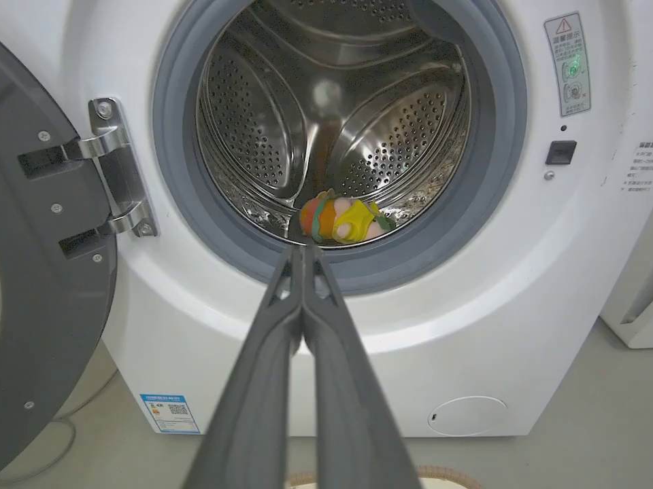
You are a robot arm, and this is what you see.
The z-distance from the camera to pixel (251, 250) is 15.3 in.
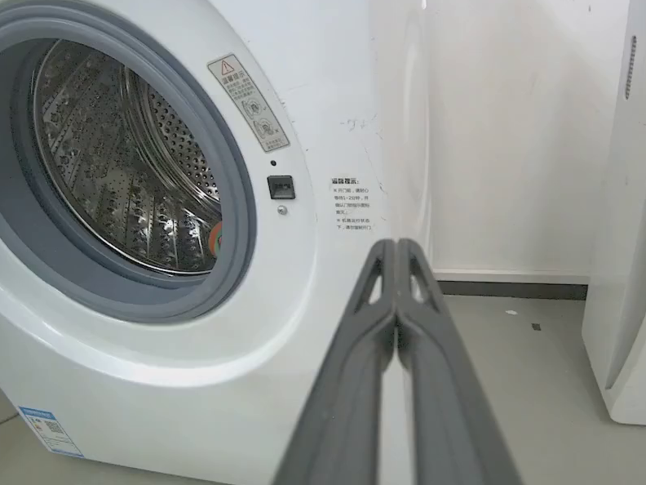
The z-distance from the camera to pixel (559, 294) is 33.7 in.
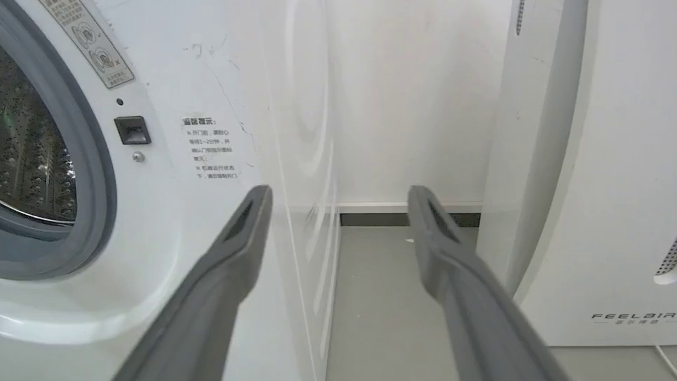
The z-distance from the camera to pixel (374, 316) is 26.9 in.
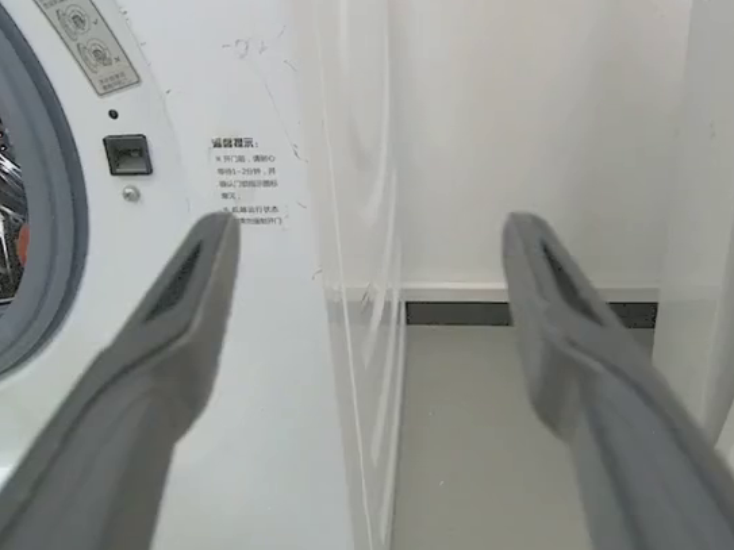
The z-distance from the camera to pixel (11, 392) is 17.6 in.
